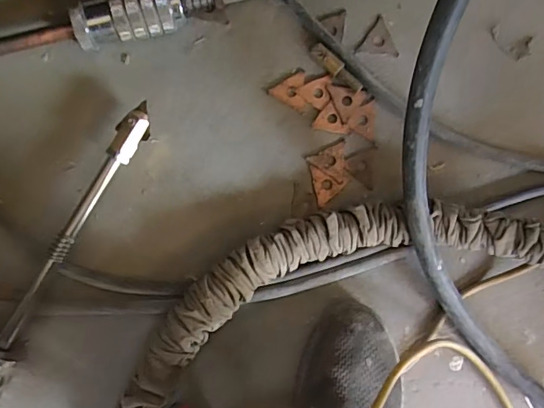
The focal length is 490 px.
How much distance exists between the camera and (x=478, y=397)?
498mm

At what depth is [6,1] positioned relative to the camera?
45.5 cm

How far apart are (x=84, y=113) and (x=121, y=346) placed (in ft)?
0.739

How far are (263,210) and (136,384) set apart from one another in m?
0.198

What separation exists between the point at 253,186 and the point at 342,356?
0.179 m

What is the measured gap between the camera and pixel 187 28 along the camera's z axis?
1.556 feet

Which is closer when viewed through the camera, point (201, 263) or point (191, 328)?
point (191, 328)

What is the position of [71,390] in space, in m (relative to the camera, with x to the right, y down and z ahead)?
(-0.194, 0.180, 0.474)

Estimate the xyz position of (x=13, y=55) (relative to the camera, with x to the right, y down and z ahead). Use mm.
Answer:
(-238, -137, 456)

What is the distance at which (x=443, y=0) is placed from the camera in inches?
13.36

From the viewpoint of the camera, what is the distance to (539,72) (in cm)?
50.2

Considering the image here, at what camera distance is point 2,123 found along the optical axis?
0.455 meters

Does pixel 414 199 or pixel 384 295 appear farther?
pixel 384 295

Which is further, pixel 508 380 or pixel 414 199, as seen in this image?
pixel 508 380

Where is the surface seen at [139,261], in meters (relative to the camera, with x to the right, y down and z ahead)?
(-0.126, 0.054, 0.469)

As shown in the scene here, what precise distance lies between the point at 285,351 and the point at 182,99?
26.6 cm

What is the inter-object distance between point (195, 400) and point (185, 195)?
7.83 inches

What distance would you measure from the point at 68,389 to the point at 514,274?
0.452 metres

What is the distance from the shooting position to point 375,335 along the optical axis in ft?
1.508

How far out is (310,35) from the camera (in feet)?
1.577

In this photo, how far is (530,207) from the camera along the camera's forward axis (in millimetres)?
508
